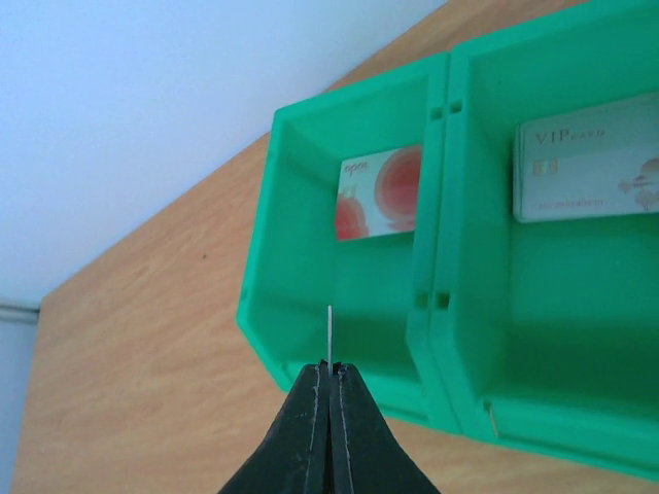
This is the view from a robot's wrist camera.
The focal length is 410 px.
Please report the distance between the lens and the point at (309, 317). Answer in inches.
10.7 inches
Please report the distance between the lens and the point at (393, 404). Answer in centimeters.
20.9 centimeters
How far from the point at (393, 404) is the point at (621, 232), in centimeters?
14.2 centimeters
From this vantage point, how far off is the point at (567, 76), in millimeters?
186 millimeters
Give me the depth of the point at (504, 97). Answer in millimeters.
208 millimeters
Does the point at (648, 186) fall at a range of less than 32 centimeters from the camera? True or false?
true
